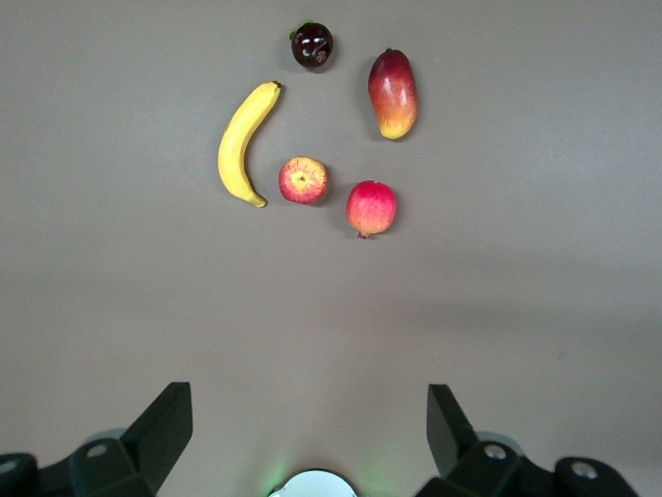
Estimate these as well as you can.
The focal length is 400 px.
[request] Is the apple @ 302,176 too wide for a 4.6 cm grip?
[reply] Yes
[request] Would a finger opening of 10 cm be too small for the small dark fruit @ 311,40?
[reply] No
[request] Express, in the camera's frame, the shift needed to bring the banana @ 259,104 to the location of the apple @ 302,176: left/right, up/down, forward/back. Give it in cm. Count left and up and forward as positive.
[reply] (-6.6, -11.2, -1.3)
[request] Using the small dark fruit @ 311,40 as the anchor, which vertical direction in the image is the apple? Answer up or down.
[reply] down
